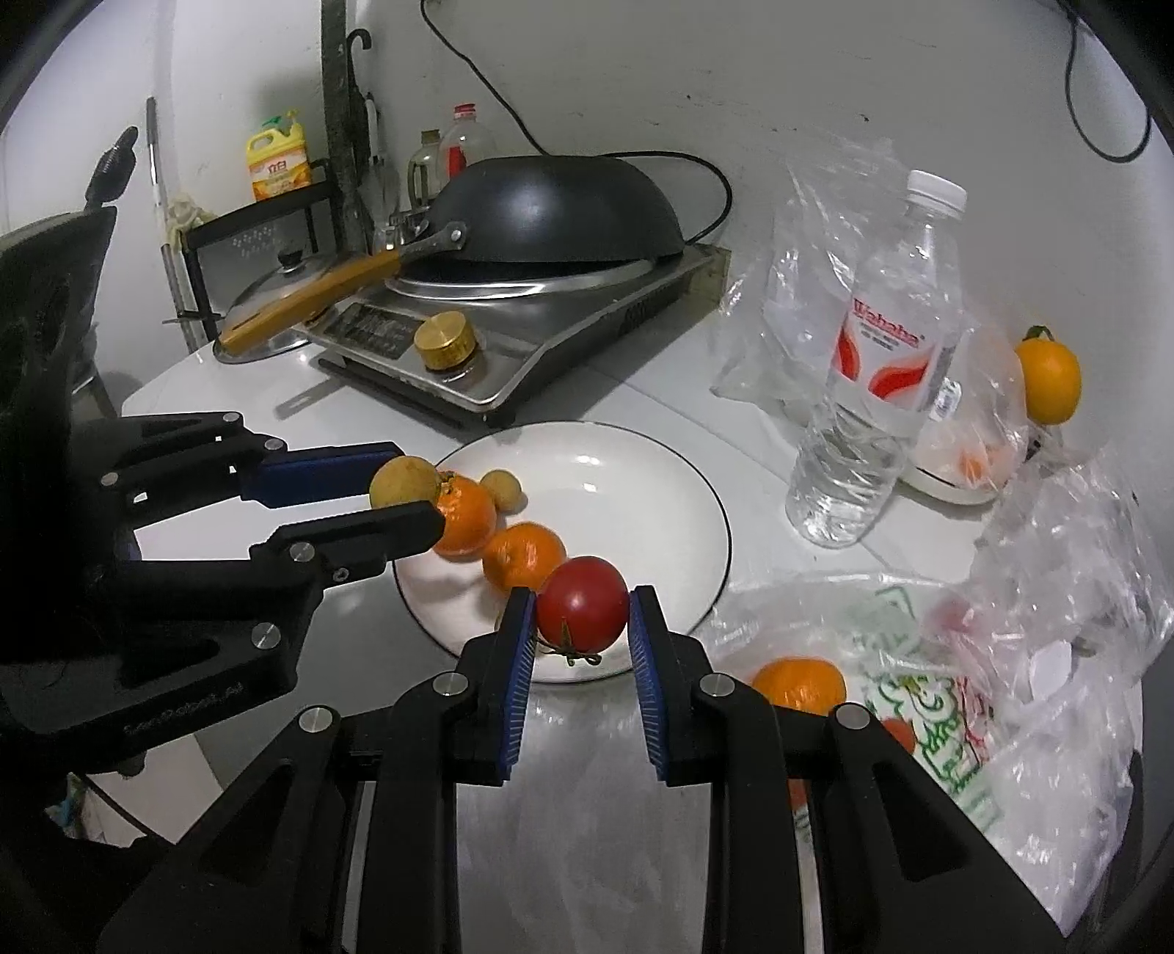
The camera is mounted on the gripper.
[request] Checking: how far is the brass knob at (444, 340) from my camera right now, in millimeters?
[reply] 264 millimeters, roughly.
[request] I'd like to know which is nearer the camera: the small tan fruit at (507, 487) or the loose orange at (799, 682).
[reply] Going with the loose orange.
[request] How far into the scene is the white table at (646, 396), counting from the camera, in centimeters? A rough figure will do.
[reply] Depth: 38 centimeters.
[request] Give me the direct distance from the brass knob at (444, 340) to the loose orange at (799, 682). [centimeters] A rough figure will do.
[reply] Around 27 centimeters, point to point.
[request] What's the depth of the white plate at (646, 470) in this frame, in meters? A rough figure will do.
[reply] I'd say 0.28 meters.
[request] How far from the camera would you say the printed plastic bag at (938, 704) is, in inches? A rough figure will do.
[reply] Maybe 7 inches.
